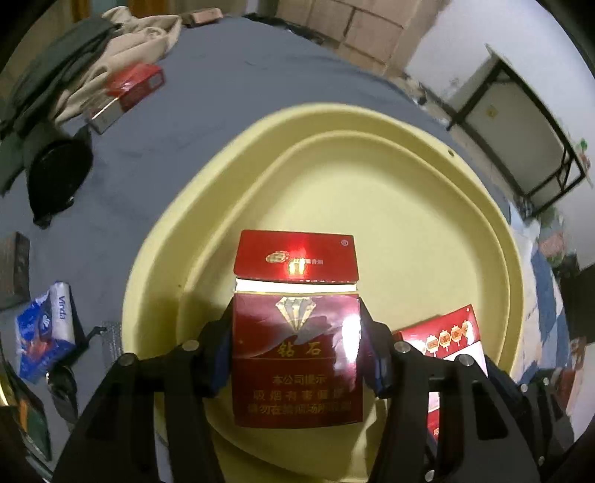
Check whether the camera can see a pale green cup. No
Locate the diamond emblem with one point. (296, 309)
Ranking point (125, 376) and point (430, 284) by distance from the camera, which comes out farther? point (430, 284)
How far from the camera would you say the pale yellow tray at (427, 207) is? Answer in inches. 5.6
